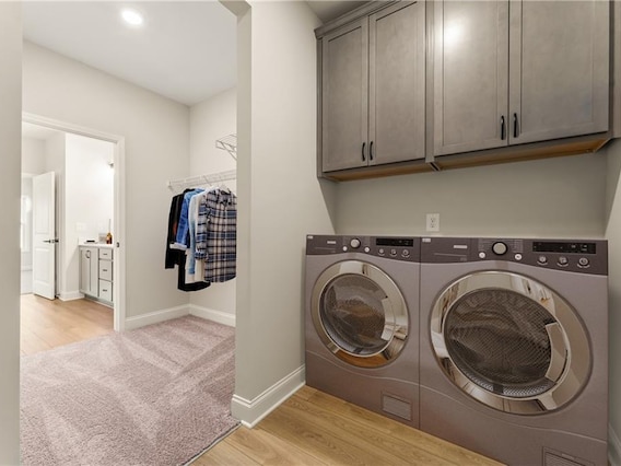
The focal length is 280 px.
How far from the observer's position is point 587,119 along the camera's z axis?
4.29 feet

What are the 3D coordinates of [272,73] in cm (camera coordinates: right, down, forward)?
(-22, -92, 164)

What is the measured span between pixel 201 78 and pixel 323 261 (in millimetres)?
2416

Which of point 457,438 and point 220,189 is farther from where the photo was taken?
point 220,189

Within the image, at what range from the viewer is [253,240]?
152 centimetres

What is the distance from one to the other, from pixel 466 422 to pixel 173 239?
2.53 meters

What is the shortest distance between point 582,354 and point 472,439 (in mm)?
605

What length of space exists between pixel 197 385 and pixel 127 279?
64.8 inches

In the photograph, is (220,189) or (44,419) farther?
(220,189)

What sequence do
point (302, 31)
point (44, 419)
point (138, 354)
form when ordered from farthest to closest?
point (138, 354)
point (302, 31)
point (44, 419)

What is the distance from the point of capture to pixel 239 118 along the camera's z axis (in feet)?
5.07

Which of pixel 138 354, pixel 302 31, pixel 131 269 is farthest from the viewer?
pixel 131 269

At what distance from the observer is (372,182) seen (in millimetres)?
2193

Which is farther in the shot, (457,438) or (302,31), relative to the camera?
(302,31)

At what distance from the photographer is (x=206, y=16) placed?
6.92 ft

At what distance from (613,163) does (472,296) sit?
36.8 inches

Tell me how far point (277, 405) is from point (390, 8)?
8.13 ft

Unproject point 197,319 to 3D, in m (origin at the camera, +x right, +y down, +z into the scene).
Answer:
(-1.32, 1.01, 3.26)

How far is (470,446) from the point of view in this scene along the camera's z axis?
4.45 ft

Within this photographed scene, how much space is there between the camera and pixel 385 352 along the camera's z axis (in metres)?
1.57

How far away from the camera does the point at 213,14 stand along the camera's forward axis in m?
2.09

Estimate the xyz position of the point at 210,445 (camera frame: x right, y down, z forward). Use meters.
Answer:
(-0.48, 1.01, 1.34)

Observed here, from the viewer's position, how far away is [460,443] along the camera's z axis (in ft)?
4.53
